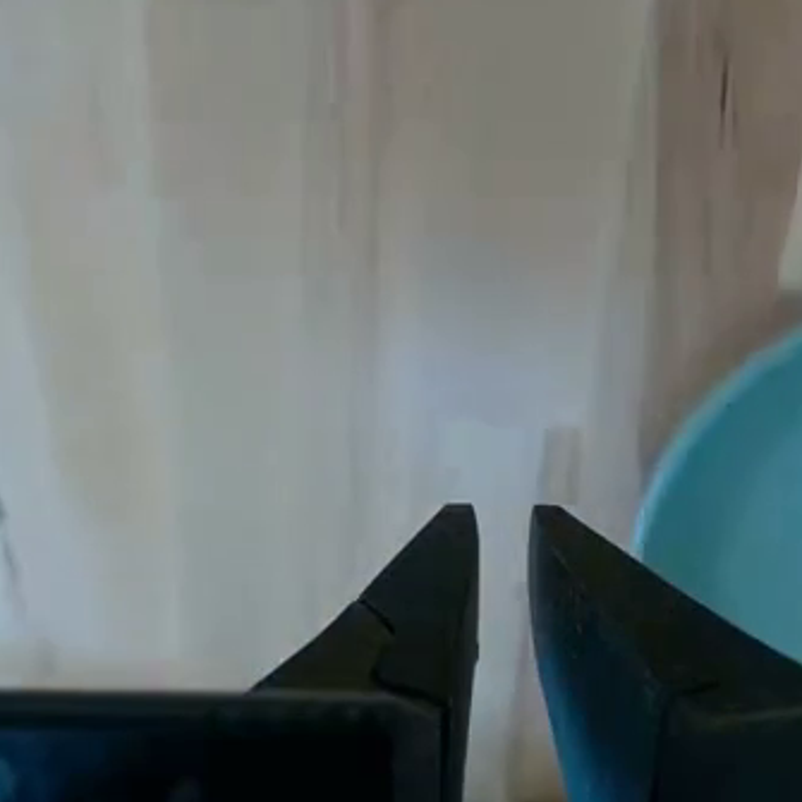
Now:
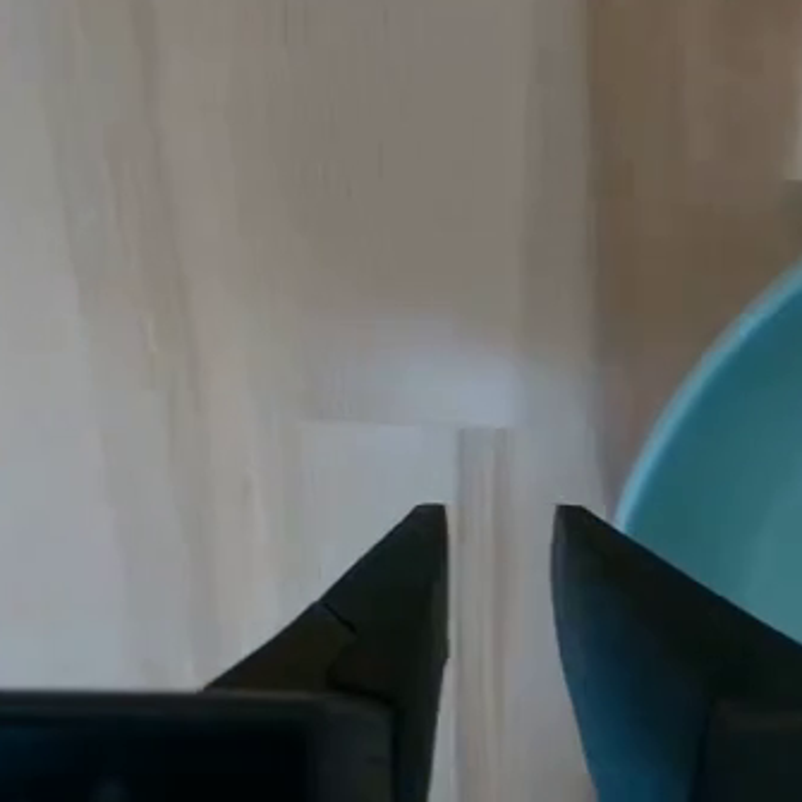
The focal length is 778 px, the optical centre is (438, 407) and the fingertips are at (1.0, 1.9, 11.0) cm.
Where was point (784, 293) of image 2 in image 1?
[766, 361]
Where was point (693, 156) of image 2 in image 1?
[714, 268]
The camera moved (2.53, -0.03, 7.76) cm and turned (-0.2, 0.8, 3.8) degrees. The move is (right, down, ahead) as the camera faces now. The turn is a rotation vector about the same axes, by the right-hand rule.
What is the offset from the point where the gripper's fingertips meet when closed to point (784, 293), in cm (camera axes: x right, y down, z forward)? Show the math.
Same point in image 1: (766, 361)
Lens distortion: small
With the camera's turn undone = (766, 361) rotated by (0.2, -0.8, -3.8) degrees = (750, 337)
Parallax in y = 337 - 293 = 44 px
Pixels from centre = 337 - 407 = -70 px
Depth = (focal length * move down - pixels from centre * move ahead) / parallax = (778 * (-0.03) - (-70) * 7.76) / 44 = (-23.34 - (-543.2)) / 44 = 519.86 / 44 = 11.8 cm
Right of the camera = (x - centre x) * depth / focal length = (784 - 438) * 11.8 / 778 = 5.2 cm
Down from the camera = (y - centre y) * depth / focal length = (293 - 407) * 11.8 / 778 = -1.7 cm
From the fingertips = (right, down, depth) - fingertips = (5.2, -1.7, 11.8) - (1.0, 1.9, 11.0) = (4.2, -3.6, 0.8) cm
Between the fingers? no
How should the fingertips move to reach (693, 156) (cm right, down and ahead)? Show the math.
Same point in image 1: (714, 268)
Lens distortion: small
With the camera's turn undone = (714, 268) rotated by (0.2, -0.8, -3.8) degrees = (692, 248)
Parallax in y = 248 - 156 = 92 px
Pixels from centre = 248 - 407 = -159 px
Depth = (focal length * move down - pixels from centre * move ahead) / parallax = (778 * (-0.03) - (-159) * 7.76) / 92 = (-23.34 - (-1233.84)) / 92 = 1210.5 / 92 = 13.2 cm
Right of the camera = (x - centre x) * depth / focal length = (693 - 438) * 13.2 / 778 = 4.3 cm
Down from the camera = (y - centre y) * depth / focal length = (156 - 407) * 13.2 / 778 = -4.3 cm
From the fingertips = (right, down, depth) - fingertips = (4.3, -4.3, 13.2) - (1.0, 1.9, 11.0) = (3.3, -6.2, 2.2) cm
Between the fingers? no
